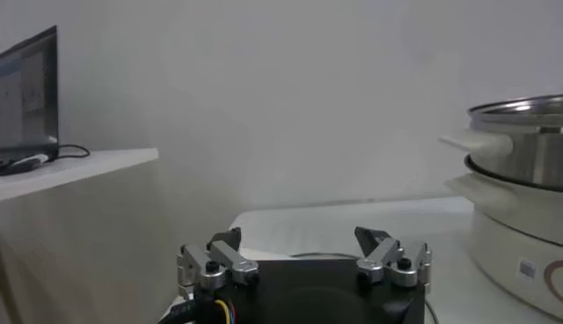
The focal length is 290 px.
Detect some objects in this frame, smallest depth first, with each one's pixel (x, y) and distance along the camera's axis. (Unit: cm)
- stainless steel steamer pot: [519, 141]; 29.2 cm
- white electric cooking pot: [530, 268]; 30.1 cm
- white shelf: [461, 293]; 36.0 cm
- white shelf: [65, 171]; 40.1 cm
- black laptop: [28, 69]; 65.7 cm

